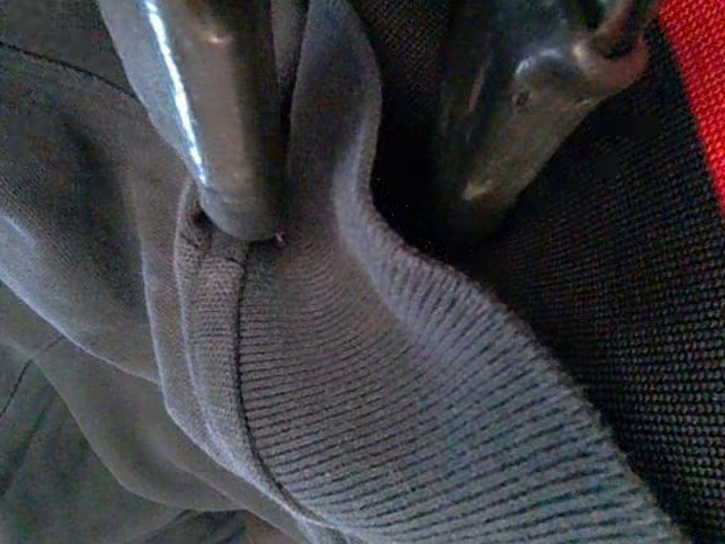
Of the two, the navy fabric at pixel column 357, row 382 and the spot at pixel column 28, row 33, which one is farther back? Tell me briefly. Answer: The spot at pixel column 28, row 33 is more distant.
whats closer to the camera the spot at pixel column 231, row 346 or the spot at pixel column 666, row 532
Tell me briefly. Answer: It looks like the spot at pixel column 666, row 532 is nearer.
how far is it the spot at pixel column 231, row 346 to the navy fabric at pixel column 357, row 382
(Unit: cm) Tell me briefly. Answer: approx 2.2 centimeters
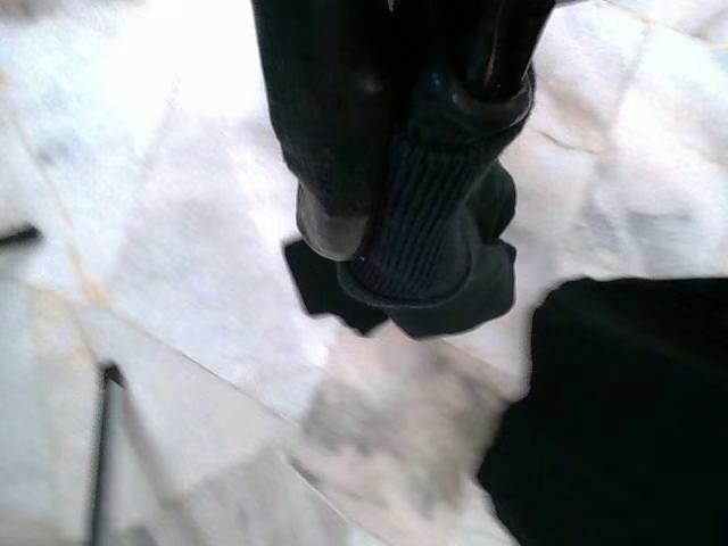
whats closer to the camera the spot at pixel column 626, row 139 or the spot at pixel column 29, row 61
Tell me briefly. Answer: It looks like the spot at pixel column 29, row 61 is nearer.
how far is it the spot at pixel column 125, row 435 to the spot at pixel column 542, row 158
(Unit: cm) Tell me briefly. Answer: approx 72.1 centimeters
